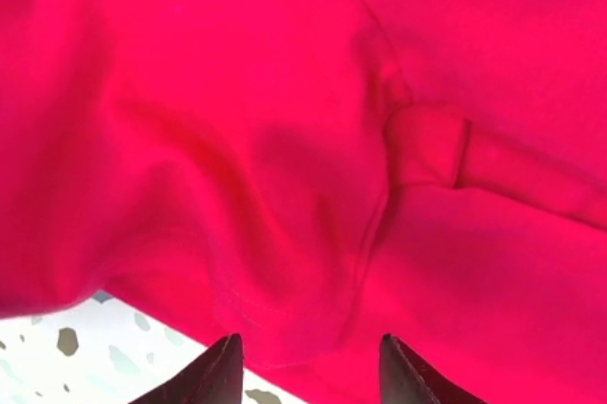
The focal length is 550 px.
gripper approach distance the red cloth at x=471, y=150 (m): 0.04
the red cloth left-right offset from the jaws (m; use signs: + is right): 0.05
